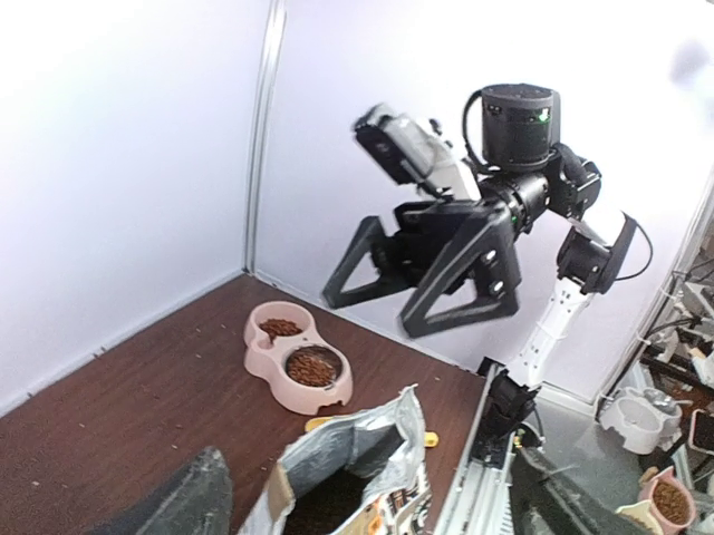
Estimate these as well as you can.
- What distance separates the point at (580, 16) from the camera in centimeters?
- 51.0 cm
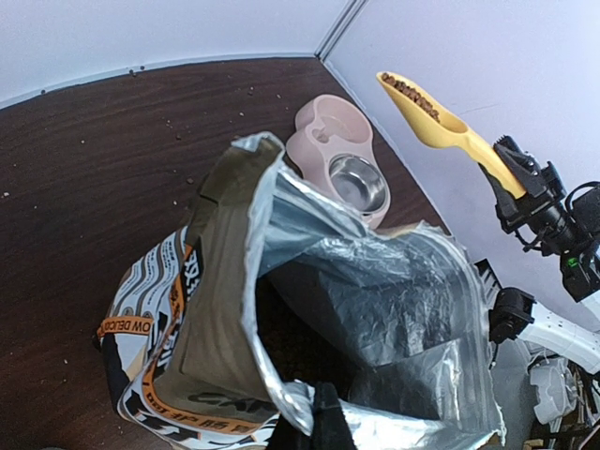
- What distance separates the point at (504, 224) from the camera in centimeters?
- 36.0 cm
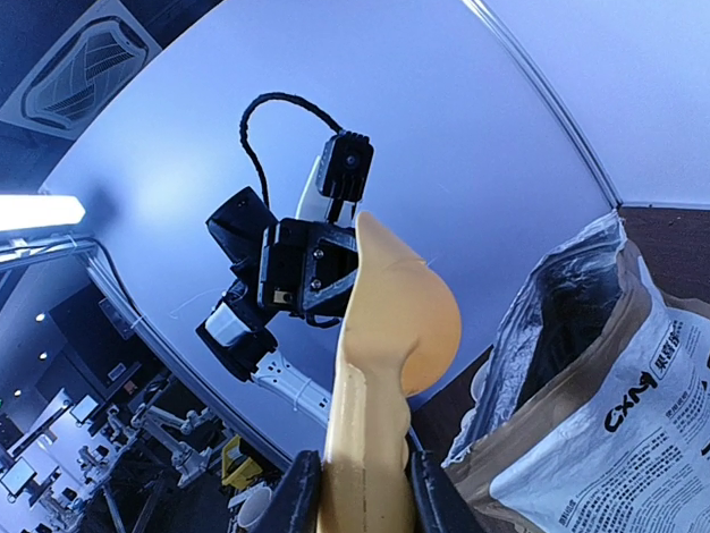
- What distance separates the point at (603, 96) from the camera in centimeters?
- 62.4 cm
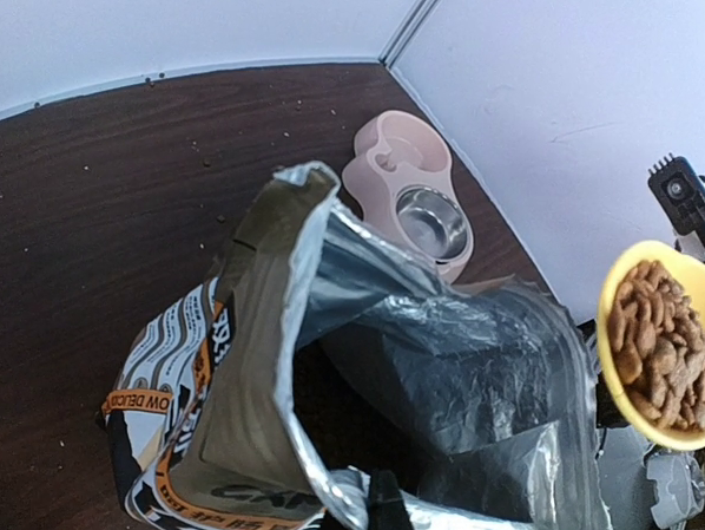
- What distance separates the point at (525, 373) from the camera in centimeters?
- 16.4 cm
